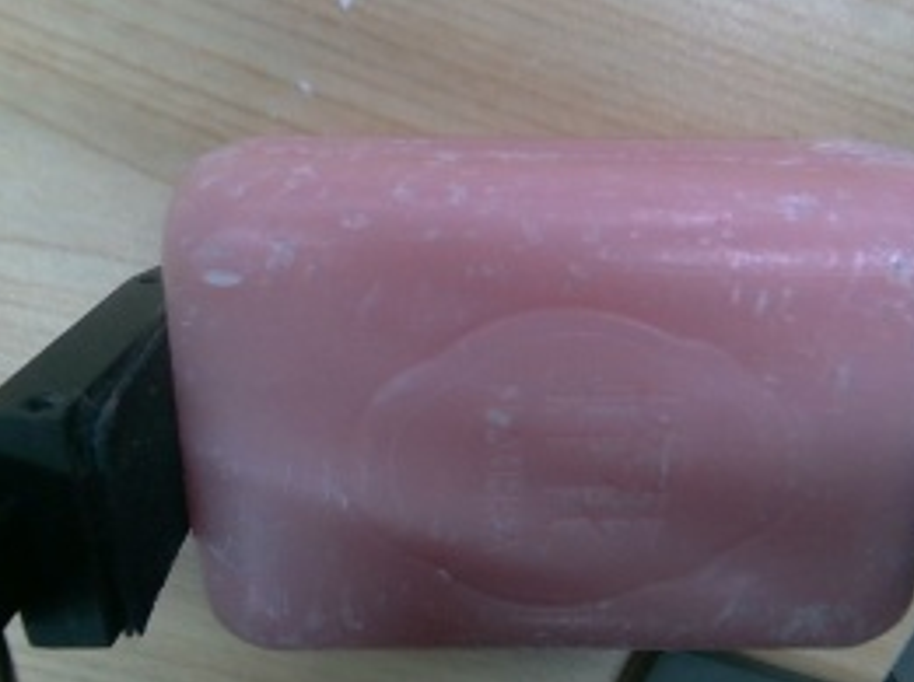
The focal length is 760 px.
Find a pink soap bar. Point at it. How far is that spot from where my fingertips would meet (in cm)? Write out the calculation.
Where the fingertips would meet: at (562, 327), depth ≈ 11.2 cm
Pink soap bar: at (572, 365), depth ≈ 6.6 cm
Forward = object depth - fingertip depth = 6.6 - 11.2 = -4.6 cm
Right of the fingertips ≈ -0.3 cm
Down from the fingertips ≈ 0.0 cm
Straight-line distance = sqrt(forward^2 + right^2 + down^2) = sqrt((-4.6)^2 + (-0.3)^2 + 0.0^2) = 4.6 cm
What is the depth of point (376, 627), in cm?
7.4
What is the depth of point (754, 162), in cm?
6.6
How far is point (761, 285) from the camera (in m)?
0.063
